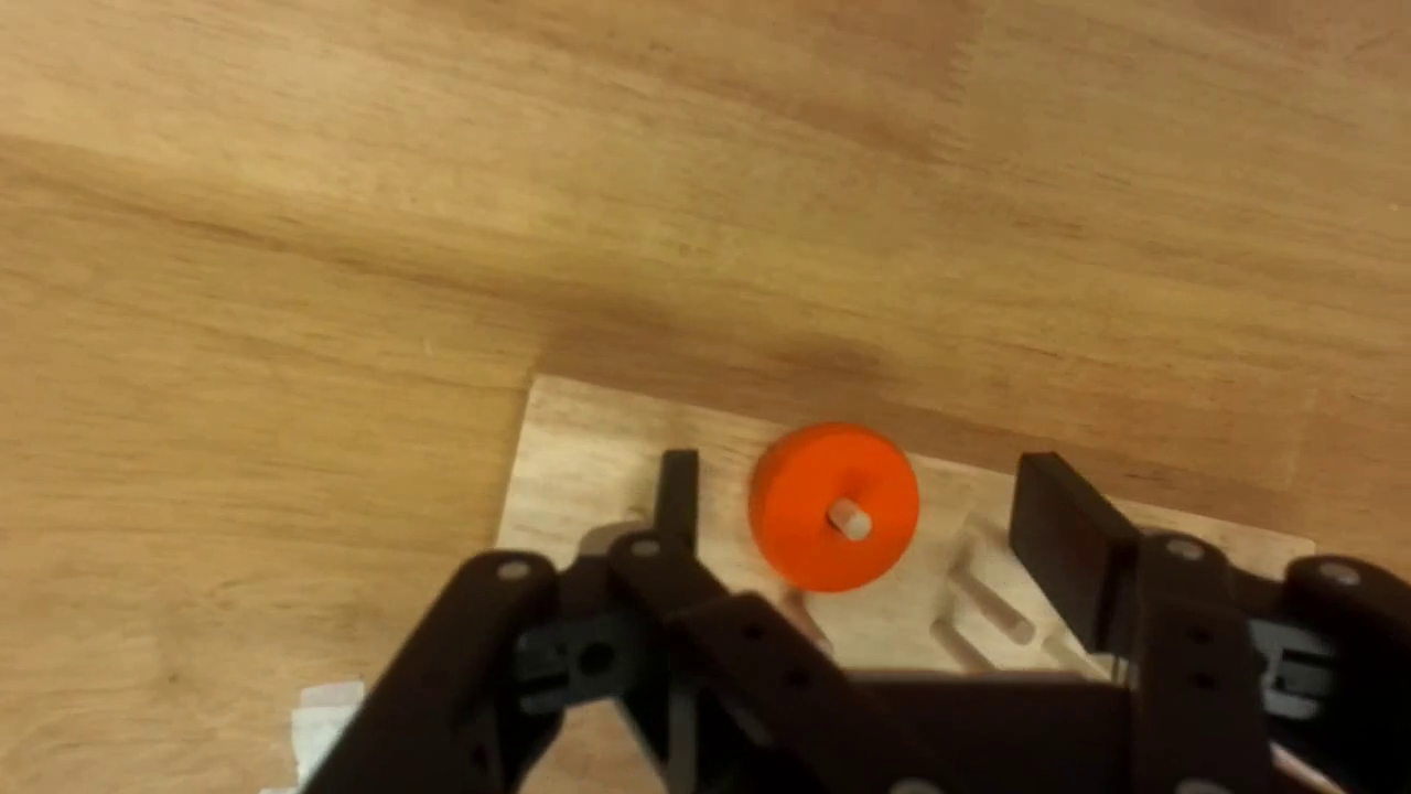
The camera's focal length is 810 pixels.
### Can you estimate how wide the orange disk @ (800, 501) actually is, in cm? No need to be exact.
The orange disk @ (800, 501) has a width of 4cm.

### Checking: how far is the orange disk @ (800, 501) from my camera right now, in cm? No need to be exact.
The orange disk @ (800, 501) lies at roughly 16cm from the camera.

